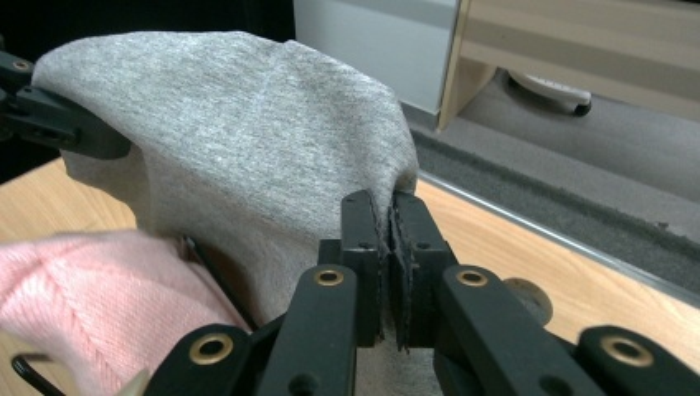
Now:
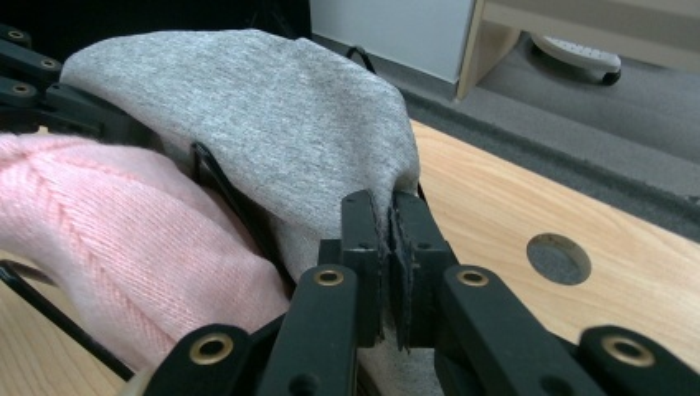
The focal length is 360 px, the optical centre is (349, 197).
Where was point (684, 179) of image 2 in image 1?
[653, 206]
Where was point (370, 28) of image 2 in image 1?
[354, 62]
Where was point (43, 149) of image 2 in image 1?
[56, 254]
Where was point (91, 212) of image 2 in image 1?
[98, 314]
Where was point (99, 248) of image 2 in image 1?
[105, 346]
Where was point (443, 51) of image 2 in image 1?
[424, 85]
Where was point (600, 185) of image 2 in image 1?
[575, 213]
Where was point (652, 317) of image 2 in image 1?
hidden
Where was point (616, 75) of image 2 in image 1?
[587, 107]
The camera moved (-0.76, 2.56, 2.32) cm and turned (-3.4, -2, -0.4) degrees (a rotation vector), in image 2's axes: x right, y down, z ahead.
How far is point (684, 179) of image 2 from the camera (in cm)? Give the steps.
Match in image 1: (653, 206)
Lens distortion: small
With the camera's turn undone = (653, 206) rotated by (3.4, 2, 0.4) degrees = (675, 187)
Disparity in x = 675 - 684 = -9 px, too small to triangulate
Estimated depth ≈ 112.4 cm
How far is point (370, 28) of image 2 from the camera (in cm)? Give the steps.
Match in image 1: (354, 62)
Lens distortion: small
With the camera's turn undone = (354, 62) rotated by (3.4, 2, 0.4) degrees = (368, 37)
Disparity in y = 37 - 28 = 9 px, too small to triangulate
Estimated depth ≈ 148.9 cm
